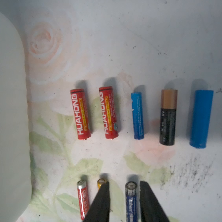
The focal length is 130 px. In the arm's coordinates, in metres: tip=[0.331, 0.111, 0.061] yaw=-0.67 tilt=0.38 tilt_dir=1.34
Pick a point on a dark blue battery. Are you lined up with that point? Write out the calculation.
Dark blue battery: at (131, 202)
Going straight down, the gripper lands at: (128, 155)
Gap right in the image ≈ 0.005 m
Gap up in the image ≈ -0.043 m
Image right, in the arm's axes = (cos(yaw), sin(yaw)) = (cos(-0.67), sin(-0.67)) = (0.784, -0.621)
Image up, in the arm's axes = (-sin(yaw), cos(yaw)) = (0.621, 0.784)
Move = gap right · image right + gap up · image up = 0.005 · (0.784, -0.621) + (-0.043) · (0.621, 0.784) = (-0.023, -0.037) m
Goal = tip + move = (0.331, 0.111) + (-0.023, -0.037) = (0.308, 0.074) m
Distance to move = √((-0.023)² + (-0.037)²) = 0.044 m
Lined up (within 0.02 m)? 0.044 ≥ 0.02, so no
